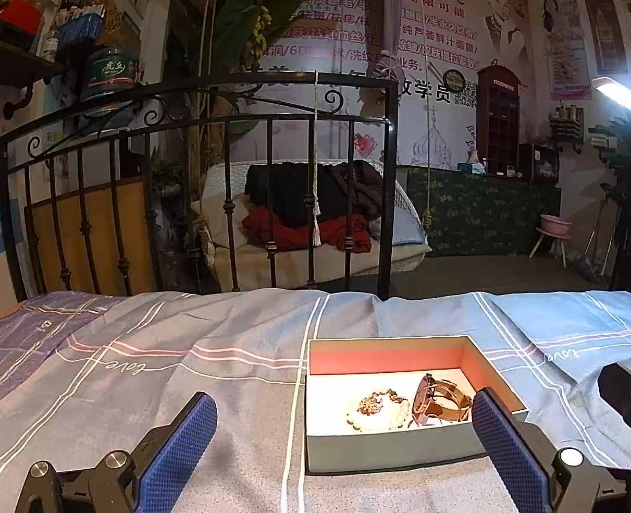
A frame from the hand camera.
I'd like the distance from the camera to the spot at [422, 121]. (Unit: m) around 2.616 meters
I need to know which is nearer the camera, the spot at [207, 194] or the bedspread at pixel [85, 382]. the bedspread at pixel [85, 382]
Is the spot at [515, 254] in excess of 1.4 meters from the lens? yes
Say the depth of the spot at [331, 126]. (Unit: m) around 2.486 meters
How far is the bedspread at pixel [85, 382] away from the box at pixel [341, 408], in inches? around 12.9 inches
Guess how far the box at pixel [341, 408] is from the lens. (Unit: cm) around 30.1 centimeters
